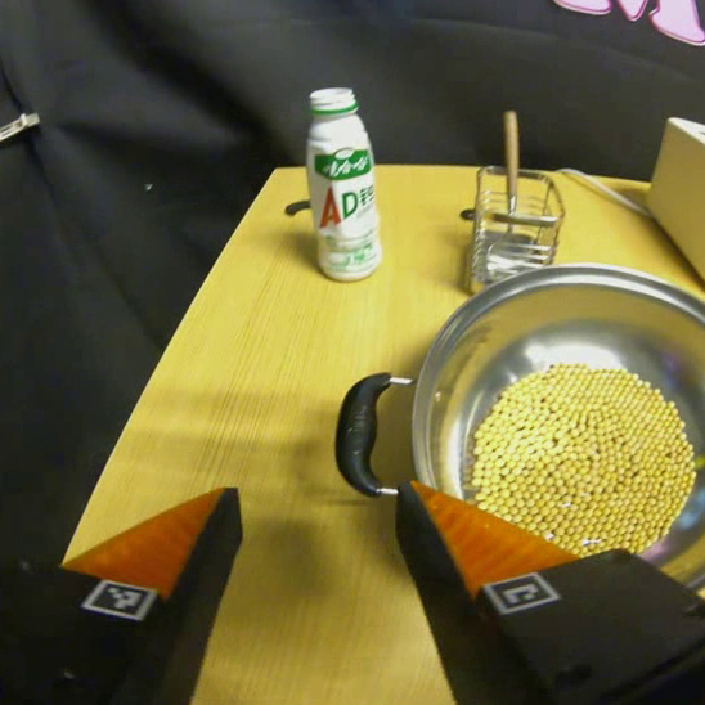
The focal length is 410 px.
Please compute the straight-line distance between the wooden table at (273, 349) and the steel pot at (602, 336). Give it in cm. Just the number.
28.2
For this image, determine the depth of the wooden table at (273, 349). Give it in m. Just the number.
0.336
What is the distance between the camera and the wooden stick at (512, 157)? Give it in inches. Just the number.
13.5
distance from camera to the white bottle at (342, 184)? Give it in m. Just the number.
0.324
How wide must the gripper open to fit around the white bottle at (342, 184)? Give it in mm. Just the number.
56
